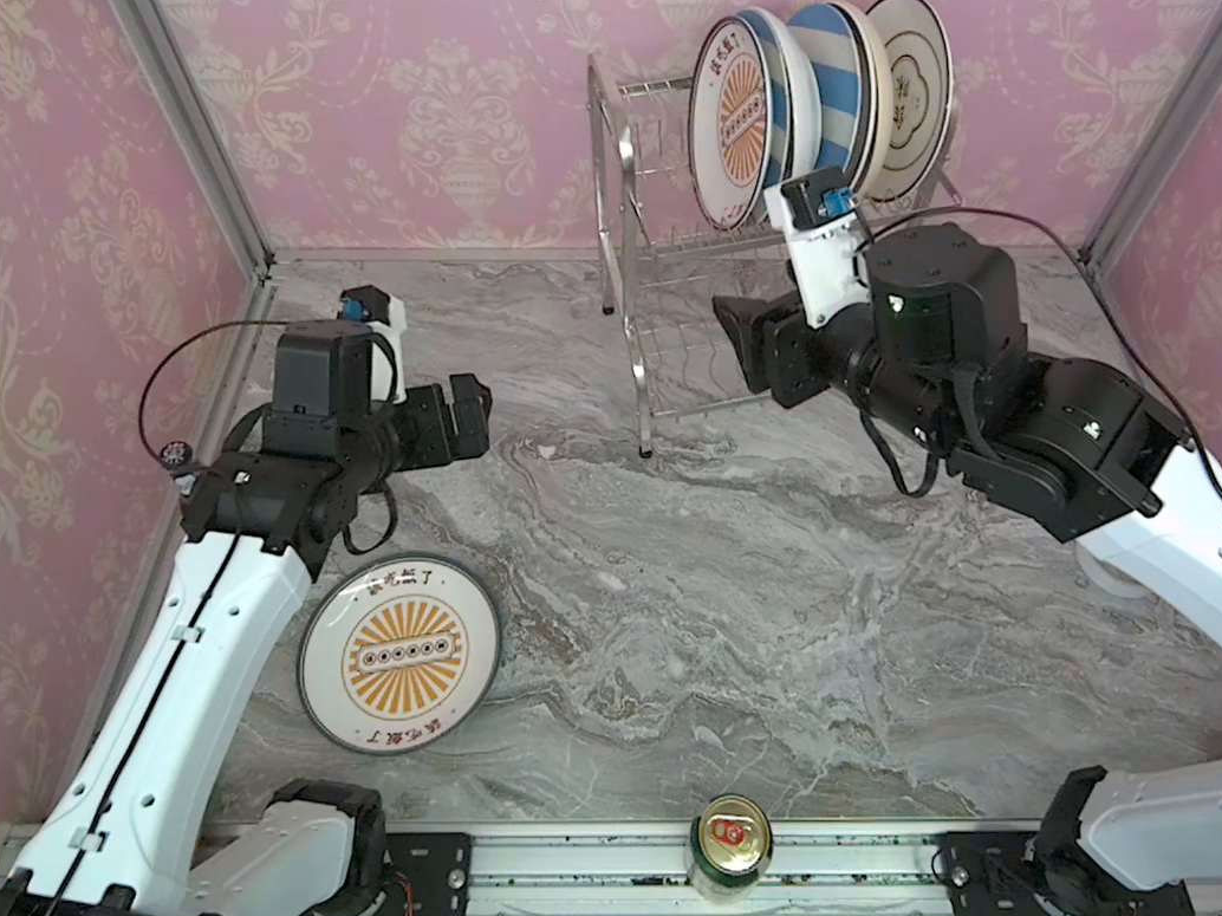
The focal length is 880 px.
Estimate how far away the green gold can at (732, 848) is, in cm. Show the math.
Opposite edges: (688, 848), (775, 848)
True size ≈ 6.7 cm
Apparent size = 775 − 688 = 87 px
Depth = focal length × true size / apparent size = 880 × 6.7 / 87 = 67.8 cm
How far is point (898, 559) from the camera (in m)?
0.951
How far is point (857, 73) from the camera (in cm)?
76.0
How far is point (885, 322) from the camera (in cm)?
45.9
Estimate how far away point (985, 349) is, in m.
0.434
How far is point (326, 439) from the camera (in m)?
0.566
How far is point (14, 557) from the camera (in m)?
0.801
